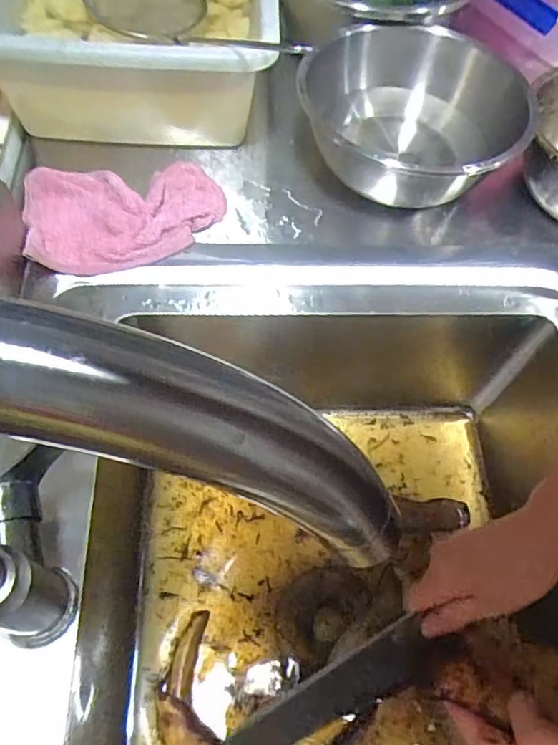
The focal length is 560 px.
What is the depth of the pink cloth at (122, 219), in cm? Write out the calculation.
Edge pixels: (23, 221), (226, 213)
Physical span ≈ 20.5 cm
Apparent span = √((226 − 23)² + (221 − 213)²) = 203 px
Distance = focal length × physical span ÷ apparent span = 560 × 20.5 ÷ 203 = 56.6 cm
